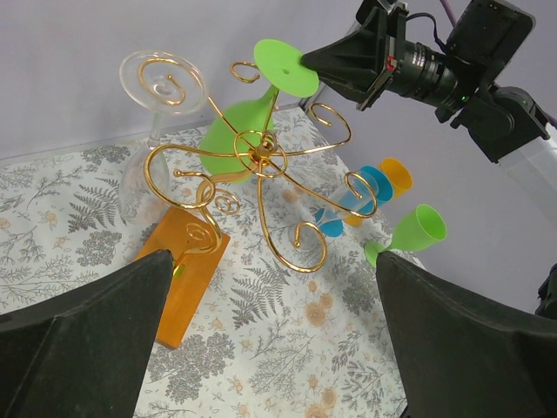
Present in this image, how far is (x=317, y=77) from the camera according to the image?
358 mm

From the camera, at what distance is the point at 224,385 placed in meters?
0.503

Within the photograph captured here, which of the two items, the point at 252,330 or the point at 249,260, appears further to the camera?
the point at 249,260

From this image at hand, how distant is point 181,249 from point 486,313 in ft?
1.730

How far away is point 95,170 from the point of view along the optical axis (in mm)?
582

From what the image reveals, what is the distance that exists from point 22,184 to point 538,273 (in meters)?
1.011

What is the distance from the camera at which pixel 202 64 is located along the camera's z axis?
0.621 m

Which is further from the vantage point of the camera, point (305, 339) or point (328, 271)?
point (328, 271)

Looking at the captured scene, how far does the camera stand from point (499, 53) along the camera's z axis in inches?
13.52

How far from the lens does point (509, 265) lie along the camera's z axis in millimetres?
777

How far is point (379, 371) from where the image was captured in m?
0.642

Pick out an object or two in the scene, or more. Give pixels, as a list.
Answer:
- clear glass (161, 82)

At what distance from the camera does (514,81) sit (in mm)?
656

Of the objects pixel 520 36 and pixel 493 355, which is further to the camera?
pixel 520 36

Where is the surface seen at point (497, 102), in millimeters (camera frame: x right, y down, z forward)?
(235, -120, 363)

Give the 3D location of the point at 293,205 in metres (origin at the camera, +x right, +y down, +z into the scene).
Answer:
(0.029, -0.017, 0.761)

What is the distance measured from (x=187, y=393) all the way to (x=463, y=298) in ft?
1.586

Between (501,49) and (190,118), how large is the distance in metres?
0.577
